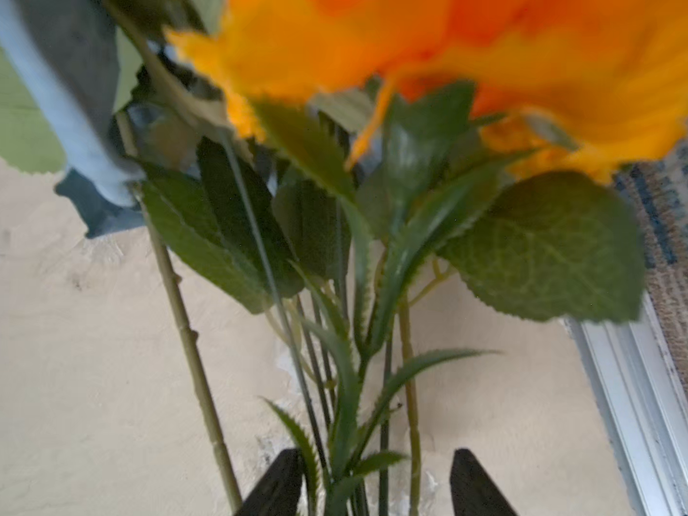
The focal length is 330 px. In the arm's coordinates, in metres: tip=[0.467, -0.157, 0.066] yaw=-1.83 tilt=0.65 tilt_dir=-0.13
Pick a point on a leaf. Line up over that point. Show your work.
Leaf: pixel (1, 95)
Going straight down, the gripper lands at: (383, 433)
Error right in the picture ~ -0.113 m
Error up in the picture ~ 0.106 m
Picture right, in the arm's axes = (cos(yaw), sin(yaw)) = (cos(-1.83), sin(-1.83)) = (-0.256, -0.967)
Picture up, in the arm's axes = (-sin(yaw), cos(yaw)) = (0.967, -0.256)
Move = error right * picture right + error up * picture up = -0.113 * (-0.256, -0.967) + 0.106 * (0.967, -0.256) = (0.131, 0.082) m
Target = tip + move = (0.467, -0.157) + (0.131, 0.082) = (0.598, -0.075) m
Length of the move = sqrt(0.131**2 + 0.082**2) = 0.155 m
Lined up to begin with (within 0.02 m)? 0.155 >= 0.02, so no
